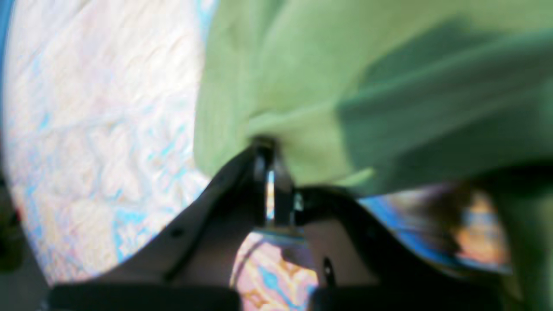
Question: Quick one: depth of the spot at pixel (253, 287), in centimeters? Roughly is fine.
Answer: 16 cm

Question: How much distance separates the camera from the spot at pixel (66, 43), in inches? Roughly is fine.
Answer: 10 in

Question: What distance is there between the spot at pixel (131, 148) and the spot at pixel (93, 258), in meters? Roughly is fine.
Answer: 0.25 m

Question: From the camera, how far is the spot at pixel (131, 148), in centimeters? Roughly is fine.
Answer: 21 cm

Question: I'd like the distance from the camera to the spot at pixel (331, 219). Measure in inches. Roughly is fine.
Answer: 3 in

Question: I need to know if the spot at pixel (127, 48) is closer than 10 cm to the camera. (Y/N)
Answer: N

